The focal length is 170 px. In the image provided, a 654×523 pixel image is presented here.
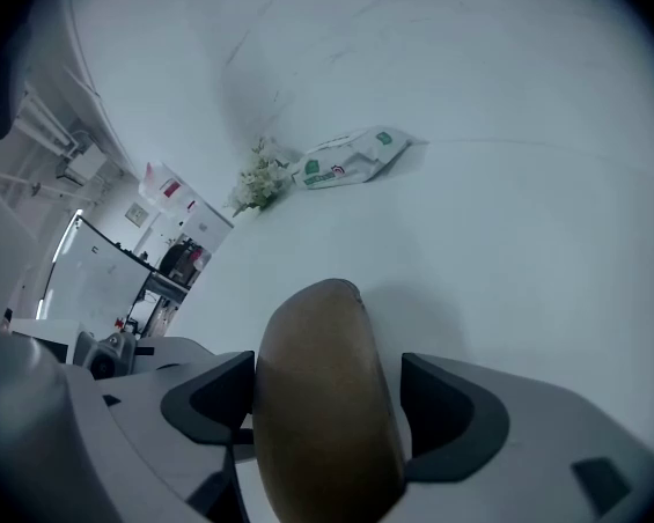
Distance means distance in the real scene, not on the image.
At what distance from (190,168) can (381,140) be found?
31.70 inches

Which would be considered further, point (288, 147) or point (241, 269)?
point (288, 147)

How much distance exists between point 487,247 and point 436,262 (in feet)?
0.140

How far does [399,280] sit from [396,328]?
3.8 centimetres

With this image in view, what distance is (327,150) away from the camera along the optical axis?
0.221 m

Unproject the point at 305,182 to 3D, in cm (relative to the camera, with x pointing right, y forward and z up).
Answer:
(-3.8, 28.3, 13.5)

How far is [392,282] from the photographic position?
0.134 meters

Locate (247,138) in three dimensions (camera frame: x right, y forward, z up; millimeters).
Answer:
(-204, 375, 315)

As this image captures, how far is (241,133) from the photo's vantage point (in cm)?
36.8

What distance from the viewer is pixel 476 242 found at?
0.112 m

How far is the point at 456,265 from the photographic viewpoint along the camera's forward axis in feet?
0.370

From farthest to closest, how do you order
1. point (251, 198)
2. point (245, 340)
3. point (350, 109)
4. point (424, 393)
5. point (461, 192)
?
1. point (251, 198)
2. point (350, 109)
3. point (245, 340)
4. point (461, 192)
5. point (424, 393)

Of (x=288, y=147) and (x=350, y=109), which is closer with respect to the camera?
(x=350, y=109)

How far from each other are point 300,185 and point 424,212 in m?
0.221

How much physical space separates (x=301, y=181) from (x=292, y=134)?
133 millimetres

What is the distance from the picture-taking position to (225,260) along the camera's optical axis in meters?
0.352

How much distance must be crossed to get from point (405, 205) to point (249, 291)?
226 millimetres

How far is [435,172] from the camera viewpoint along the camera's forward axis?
171 mm

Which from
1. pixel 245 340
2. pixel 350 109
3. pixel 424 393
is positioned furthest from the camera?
pixel 350 109

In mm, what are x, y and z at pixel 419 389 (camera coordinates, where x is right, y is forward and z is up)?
(46, 69, -64)

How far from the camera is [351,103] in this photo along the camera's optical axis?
0.218 m

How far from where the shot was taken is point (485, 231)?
11.1 centimetres

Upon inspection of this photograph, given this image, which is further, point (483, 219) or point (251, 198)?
point (251, 198)
